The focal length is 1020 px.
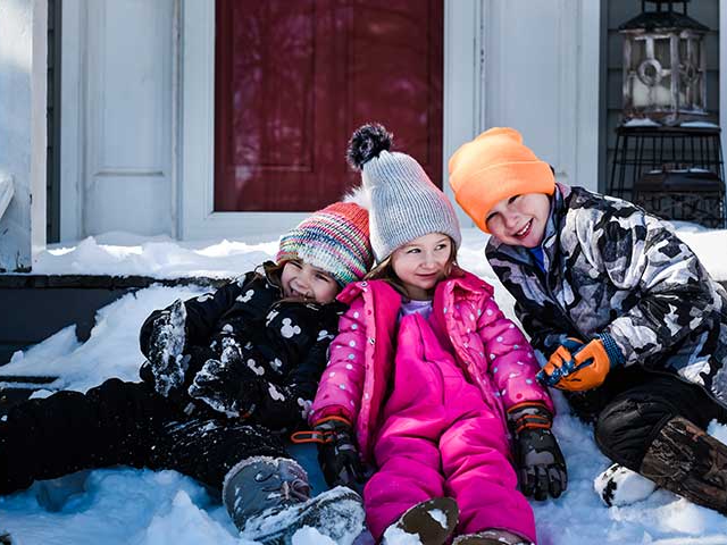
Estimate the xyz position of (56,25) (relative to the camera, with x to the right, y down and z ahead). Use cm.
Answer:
(-158, -127, 524)

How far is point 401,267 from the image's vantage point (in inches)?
112

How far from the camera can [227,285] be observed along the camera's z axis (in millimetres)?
2998

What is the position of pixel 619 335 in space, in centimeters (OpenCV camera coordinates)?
(62, 15, 248)

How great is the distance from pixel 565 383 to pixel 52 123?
3648mm

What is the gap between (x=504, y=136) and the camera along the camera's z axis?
113 inches

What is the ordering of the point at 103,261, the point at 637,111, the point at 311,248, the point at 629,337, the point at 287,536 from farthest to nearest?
the point at 637,111 → the point at 103,261 → the point at 311,248 → the point at 629,337 → the point at 287,536

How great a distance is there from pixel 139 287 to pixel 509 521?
1.78m

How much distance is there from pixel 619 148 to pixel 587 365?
3160 millimetres

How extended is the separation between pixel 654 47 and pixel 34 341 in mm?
3343

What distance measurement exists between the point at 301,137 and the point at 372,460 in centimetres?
305

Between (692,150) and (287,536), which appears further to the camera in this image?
(692,150)

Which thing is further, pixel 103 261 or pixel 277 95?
pixel 277 95

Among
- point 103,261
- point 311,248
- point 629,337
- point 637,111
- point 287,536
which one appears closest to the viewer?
point 287,536

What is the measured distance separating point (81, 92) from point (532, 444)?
362 cm

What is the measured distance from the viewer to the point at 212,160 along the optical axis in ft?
17.4

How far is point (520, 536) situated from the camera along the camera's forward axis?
2.03 m

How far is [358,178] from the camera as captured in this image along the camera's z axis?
536 centimetres

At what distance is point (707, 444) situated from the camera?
88.1 inches

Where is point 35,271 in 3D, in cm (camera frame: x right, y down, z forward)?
(-112, 0, 350)

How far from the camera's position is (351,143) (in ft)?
10.1

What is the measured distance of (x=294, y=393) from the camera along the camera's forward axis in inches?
106

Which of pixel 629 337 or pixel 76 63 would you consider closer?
pixel 629 337
